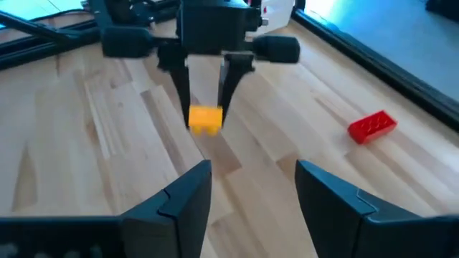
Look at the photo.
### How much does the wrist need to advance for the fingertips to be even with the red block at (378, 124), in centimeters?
24

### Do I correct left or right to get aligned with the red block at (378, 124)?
right

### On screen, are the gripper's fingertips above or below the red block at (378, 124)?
below

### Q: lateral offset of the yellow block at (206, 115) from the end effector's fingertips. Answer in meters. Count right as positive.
-0.04

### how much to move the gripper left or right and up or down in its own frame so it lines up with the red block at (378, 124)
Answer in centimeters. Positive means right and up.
(21, -6)

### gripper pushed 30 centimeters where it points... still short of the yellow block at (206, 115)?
no

